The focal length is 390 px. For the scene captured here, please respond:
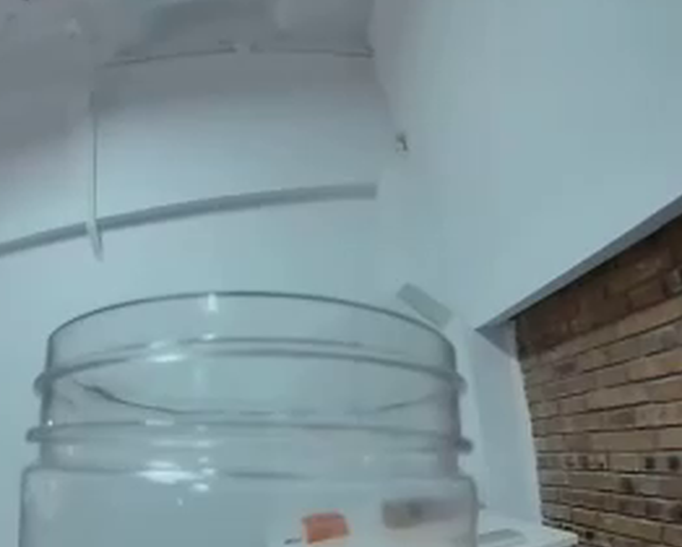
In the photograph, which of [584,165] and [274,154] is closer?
[584,165]

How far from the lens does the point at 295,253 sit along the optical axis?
1.644m

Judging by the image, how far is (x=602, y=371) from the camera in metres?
1.041

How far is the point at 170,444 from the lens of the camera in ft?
0.173

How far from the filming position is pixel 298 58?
6.612 feet

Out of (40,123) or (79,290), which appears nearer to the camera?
(79,290)

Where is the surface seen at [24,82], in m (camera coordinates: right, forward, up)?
(-1.633, 1.741, 1.185)

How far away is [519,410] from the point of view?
1.374m

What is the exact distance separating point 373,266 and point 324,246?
0.724 ft

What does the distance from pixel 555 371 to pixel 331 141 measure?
4.239 feet

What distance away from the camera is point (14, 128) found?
1.603m

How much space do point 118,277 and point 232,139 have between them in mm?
793

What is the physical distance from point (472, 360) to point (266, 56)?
174.7 centimetres

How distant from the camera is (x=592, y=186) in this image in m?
0.899

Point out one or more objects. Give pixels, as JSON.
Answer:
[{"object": "clear cup", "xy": [251, 501]}]

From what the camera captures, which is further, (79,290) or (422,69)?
(422,69)

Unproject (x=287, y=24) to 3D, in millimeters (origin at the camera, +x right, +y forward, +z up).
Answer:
(-231, 2073, 1355)

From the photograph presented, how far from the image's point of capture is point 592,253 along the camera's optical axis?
3.009 feet
